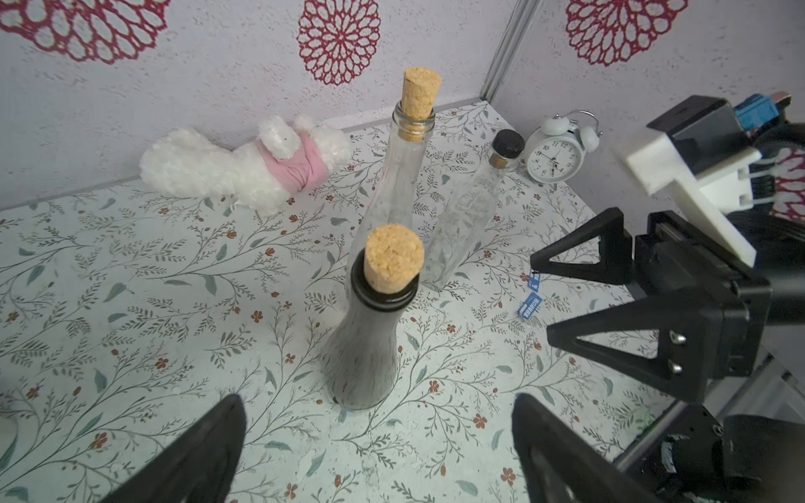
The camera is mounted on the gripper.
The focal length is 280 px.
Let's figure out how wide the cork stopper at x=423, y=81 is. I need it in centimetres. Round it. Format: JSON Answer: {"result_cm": 2}
